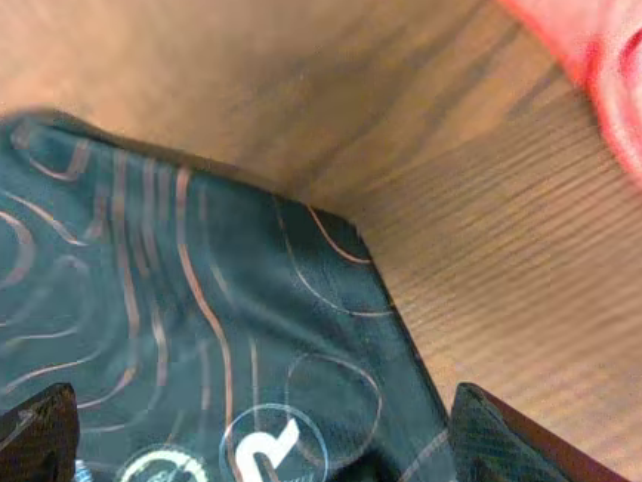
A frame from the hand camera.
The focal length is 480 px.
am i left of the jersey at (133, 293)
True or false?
False.
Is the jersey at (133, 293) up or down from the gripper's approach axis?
down
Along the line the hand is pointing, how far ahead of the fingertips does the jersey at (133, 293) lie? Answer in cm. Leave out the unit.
12
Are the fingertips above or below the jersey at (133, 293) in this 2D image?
Below.
